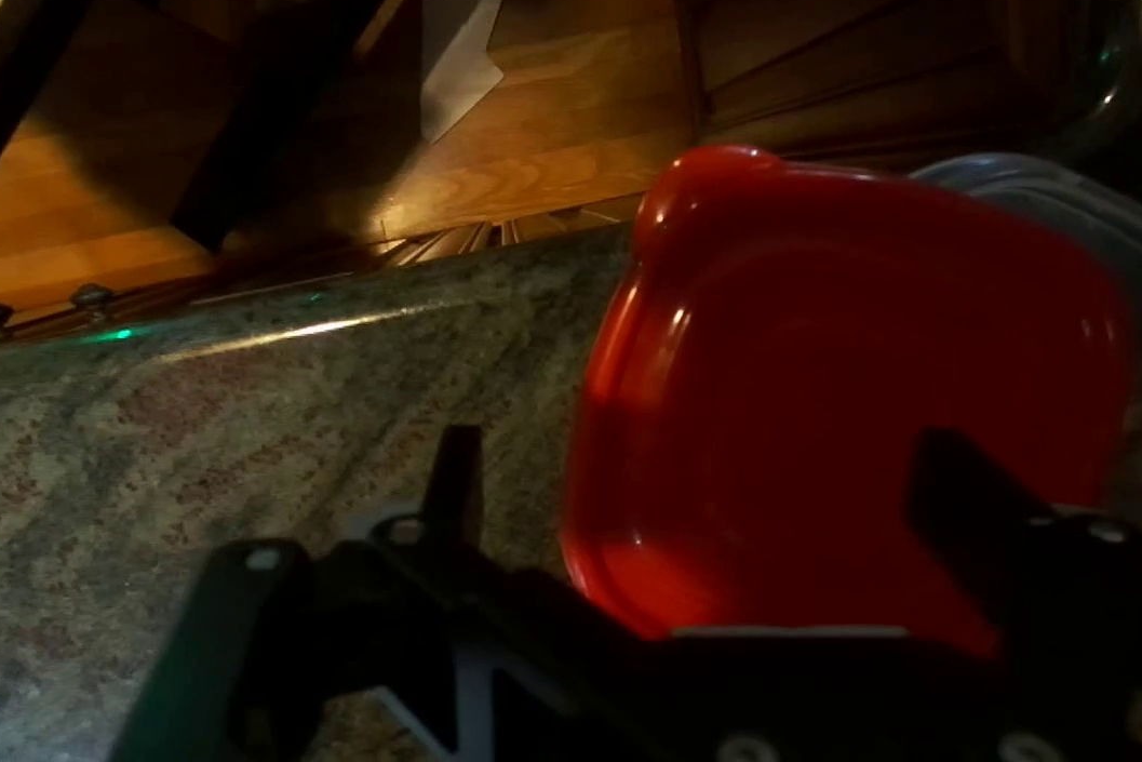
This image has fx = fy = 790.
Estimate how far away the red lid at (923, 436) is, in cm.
23.5
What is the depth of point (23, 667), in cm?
34.4
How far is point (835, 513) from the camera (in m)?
0.248
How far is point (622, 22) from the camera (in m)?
1.164
